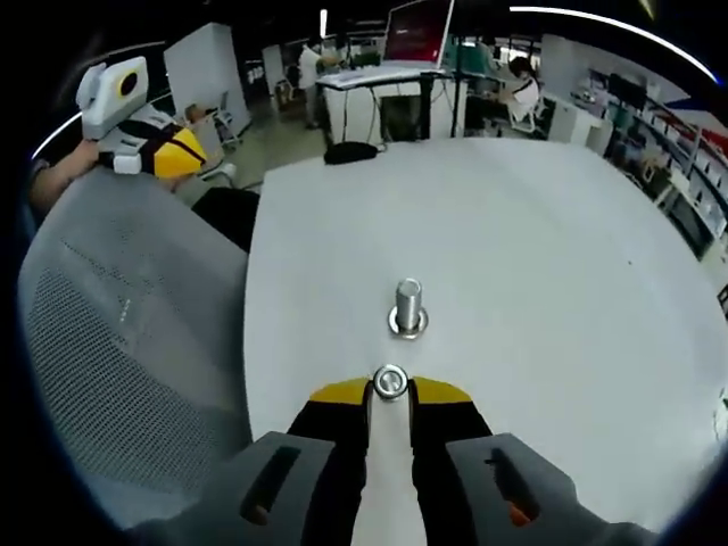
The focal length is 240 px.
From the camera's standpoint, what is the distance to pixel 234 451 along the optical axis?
15.6 centimetres

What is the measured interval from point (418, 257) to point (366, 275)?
0.064m

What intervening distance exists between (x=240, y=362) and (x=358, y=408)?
9.33 inches

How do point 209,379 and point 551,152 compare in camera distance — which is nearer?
point 209,379

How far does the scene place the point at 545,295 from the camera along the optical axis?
0.236 m

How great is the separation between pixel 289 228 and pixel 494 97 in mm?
2492

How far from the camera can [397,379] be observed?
0.125m

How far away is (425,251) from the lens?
0.942 ft

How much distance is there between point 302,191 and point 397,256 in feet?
0.762

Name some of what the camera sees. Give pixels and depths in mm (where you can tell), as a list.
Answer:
- grey mesh chair [125, 330]
- thick stud [407, 307]: 181 mm
- small round washer [390, 382]: 124 mm

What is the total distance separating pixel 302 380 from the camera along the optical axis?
0.198m

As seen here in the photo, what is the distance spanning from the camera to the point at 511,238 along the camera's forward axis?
296 mm

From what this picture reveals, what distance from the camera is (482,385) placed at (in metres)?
0.185

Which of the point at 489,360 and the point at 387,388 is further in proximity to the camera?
the point at 489,360

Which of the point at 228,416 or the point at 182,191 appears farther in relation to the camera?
the point at 182,191

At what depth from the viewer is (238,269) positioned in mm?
293

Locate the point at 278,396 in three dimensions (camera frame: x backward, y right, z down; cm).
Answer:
(-18.8, -9.5, 11.4)

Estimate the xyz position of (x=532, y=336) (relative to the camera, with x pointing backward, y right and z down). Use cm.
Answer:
(-20.8, 15.8, 6.5)
